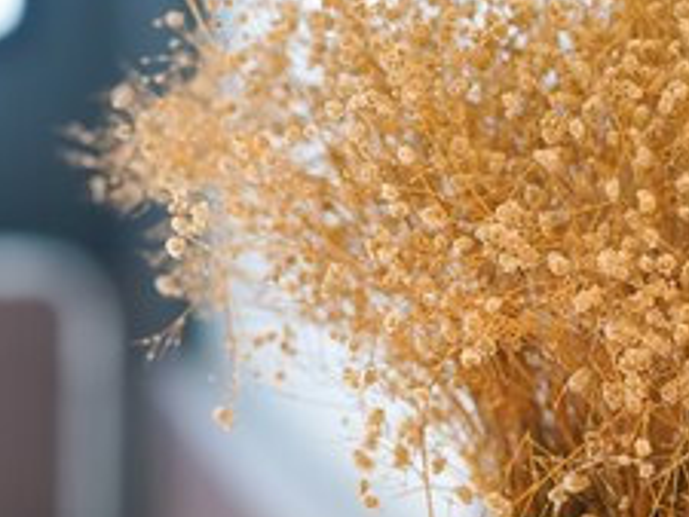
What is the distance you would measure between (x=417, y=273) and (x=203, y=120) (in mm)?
155

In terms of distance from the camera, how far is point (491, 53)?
106 centimetres

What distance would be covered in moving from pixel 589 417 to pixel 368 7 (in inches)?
7.9

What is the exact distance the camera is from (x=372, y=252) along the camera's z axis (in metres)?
1.07

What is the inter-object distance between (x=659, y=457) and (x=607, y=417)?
0.04m

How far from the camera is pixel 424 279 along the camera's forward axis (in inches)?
41.5

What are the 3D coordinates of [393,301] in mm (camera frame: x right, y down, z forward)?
(21, 19, 1104)

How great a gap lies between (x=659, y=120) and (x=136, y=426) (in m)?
3.00

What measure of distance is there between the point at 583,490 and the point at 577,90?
180 millimetres

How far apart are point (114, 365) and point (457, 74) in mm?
2891

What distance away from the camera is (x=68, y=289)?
3.91 metres

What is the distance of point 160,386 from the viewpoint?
379 centimetres

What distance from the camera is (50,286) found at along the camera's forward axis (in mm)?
3909

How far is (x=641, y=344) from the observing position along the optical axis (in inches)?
39.2

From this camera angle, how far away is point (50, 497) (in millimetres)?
3798

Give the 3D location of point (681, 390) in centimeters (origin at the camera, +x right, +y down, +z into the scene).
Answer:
(13, 5, 100)

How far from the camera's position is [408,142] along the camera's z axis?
3.53 ft

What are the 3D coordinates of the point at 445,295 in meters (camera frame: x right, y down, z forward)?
(0.04, 0.02, 1.04)
